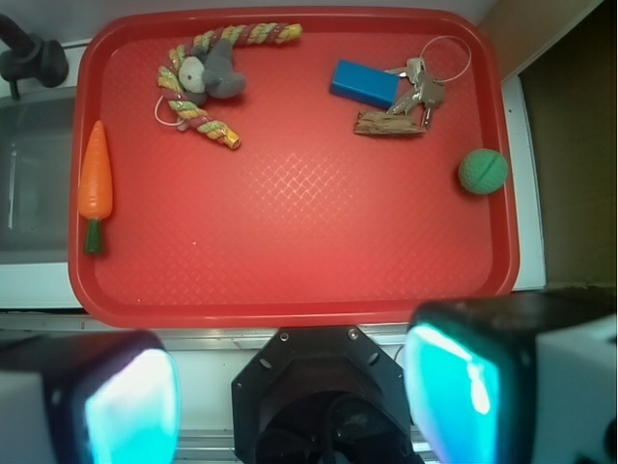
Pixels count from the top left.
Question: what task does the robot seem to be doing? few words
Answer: probably picking or sorting small objects

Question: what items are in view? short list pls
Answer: red tray, toy carrot, rope toy with grey plush, blue block, keys, piece of wood, green ball, sink, gripper

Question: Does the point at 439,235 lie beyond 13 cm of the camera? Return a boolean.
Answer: True

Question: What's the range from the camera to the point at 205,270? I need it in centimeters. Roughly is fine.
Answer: 29

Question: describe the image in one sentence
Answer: A gripper camera looks down at a red tray with a few small objects scattered around its edges, and the middle of the tray is empty.

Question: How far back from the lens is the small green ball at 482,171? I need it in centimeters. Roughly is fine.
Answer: 29

